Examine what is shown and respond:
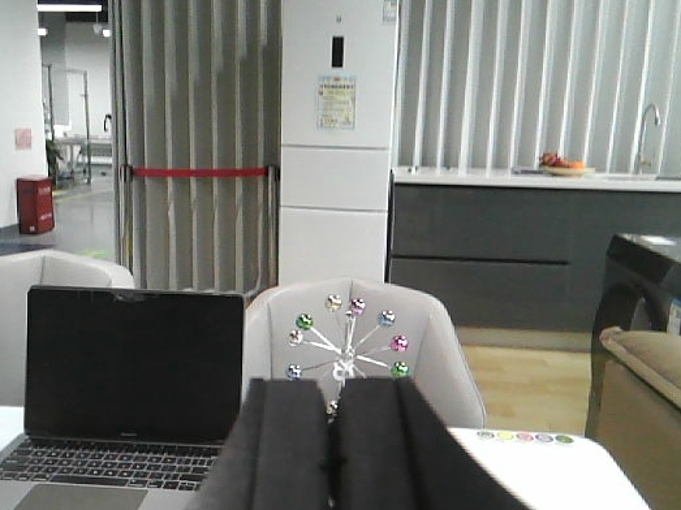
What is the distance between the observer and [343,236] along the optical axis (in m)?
3.404

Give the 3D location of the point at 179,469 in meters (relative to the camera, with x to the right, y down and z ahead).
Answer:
(-0.203, 0.269, 0.806)

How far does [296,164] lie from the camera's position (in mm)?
3366

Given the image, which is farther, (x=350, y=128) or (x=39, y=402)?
(x=350, y=128)

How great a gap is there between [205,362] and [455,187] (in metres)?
2.716

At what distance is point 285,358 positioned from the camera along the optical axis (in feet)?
3.722

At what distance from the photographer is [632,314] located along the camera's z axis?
2.052 m

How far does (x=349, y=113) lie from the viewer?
3.270 meters

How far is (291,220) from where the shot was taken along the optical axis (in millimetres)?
3431

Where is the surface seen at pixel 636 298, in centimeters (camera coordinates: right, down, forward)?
(92.5, 13.6, 205.6)

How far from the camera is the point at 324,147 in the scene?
3.323m

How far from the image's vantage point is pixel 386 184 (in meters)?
3.323

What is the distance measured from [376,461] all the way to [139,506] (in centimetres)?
72.0

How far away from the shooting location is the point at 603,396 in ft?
5.741

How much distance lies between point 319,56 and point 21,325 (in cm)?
233.8

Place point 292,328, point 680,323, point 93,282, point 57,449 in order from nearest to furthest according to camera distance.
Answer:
1. point 57,449
2. point 292,328
3. point 93,282
4. point 680,323

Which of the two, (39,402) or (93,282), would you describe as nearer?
(39,402)

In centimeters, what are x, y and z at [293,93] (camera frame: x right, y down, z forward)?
(-24.1, -83.2, 328.3)

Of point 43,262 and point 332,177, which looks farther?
point 332,177

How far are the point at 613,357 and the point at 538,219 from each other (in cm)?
179.1

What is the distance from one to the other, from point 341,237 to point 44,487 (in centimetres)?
270.1

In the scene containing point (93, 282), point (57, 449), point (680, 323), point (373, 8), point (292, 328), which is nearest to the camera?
point (57, 449)

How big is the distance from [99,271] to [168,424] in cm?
50.3
